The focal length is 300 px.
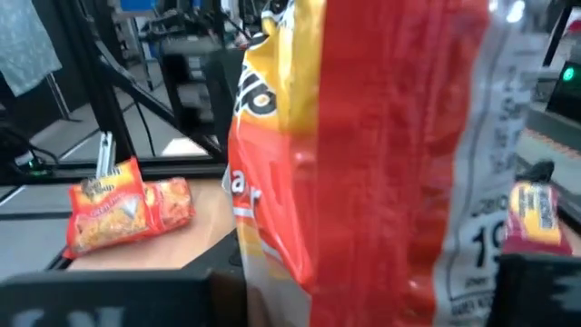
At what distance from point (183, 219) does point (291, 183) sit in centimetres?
44.1

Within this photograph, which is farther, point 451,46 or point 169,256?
point 169,256

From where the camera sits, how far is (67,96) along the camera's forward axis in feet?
10.763

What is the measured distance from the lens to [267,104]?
0.068 meters

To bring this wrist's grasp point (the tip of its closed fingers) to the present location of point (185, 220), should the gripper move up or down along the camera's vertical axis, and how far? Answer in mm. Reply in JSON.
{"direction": "down", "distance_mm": 71}

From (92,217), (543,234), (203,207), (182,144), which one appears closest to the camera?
(543,234)

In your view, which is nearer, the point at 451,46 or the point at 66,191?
the point at 451,46

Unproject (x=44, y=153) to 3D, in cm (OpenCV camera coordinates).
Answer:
(-53.0, -2.1, 63.0)

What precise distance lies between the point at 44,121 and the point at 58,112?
21.4cm

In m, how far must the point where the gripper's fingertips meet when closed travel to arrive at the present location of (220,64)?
0.090

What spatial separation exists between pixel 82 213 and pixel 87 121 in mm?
3389

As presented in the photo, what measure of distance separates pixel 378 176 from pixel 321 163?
0.035 ft

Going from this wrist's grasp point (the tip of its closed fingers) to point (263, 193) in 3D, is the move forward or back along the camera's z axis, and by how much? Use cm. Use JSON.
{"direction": "back", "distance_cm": 4.5}

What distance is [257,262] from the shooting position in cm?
6.2

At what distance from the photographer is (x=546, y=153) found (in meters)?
2.125

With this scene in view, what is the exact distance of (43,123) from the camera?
2965mm

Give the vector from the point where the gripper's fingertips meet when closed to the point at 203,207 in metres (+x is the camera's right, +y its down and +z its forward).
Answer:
(-0.158, 0.058, 0.397)

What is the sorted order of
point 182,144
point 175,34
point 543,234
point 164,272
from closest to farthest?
point 164,272 → point 543,234 → point 182,144 → point 175,34

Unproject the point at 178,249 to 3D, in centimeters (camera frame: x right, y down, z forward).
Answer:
(-16.1, 12.4, 42.5)

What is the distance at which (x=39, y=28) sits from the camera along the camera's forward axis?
2911 millimetres

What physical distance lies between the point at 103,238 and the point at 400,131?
1.544 ft

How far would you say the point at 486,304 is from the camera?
0.045m

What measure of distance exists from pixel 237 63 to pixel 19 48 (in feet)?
11.918

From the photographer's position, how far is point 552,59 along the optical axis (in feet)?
10.619

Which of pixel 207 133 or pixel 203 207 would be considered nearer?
pixel 207 133

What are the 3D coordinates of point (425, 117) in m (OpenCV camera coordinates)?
(0.025, -0.008, 0.054)

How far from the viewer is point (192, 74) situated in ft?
0.554
